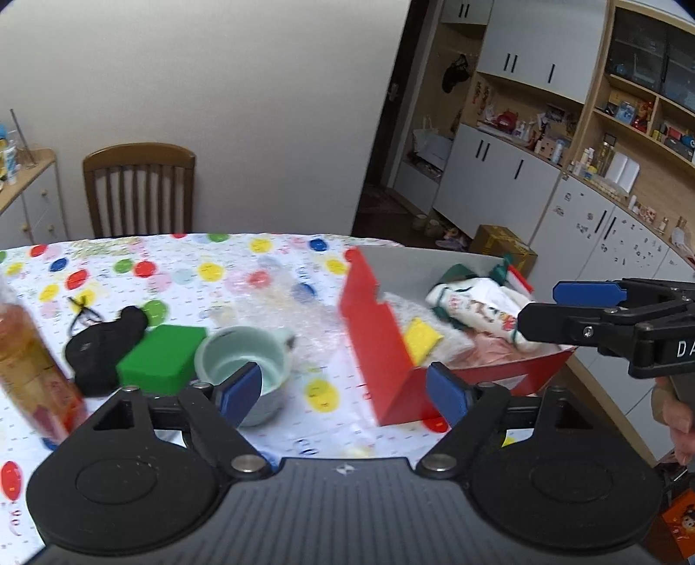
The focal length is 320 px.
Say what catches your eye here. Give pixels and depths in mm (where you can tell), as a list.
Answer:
- black soft pouch [107,343]: 305 mm
- yellow sponge [421,341]: 397 mm
- green sponge [163,357]: 278 mm
- amber drink bottle [31,370]
- white printed cloth [478,304]: 407 mm
- mint cup [273,369]

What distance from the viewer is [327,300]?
0.498m

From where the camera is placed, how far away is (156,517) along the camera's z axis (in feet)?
0.128

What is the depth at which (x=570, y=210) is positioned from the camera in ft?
5.128

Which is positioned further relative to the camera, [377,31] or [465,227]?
[465,227]

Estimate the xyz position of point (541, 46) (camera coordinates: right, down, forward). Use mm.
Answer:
(1310, -1625, 1404)

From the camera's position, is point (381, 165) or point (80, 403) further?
point (381, 165)

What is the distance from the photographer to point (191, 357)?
294 mm

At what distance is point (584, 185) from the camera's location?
1448mm

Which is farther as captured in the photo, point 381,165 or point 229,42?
point 381,165

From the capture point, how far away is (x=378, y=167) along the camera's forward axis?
125.01 inches

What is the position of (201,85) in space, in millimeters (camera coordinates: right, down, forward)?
(-493, -700, 875)

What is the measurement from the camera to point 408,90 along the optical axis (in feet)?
8.754

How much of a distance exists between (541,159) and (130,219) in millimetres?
2262

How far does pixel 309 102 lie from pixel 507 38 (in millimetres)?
1817

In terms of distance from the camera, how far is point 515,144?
1.878 m

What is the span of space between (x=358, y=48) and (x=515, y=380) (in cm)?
122.8

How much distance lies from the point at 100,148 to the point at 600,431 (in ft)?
4.358
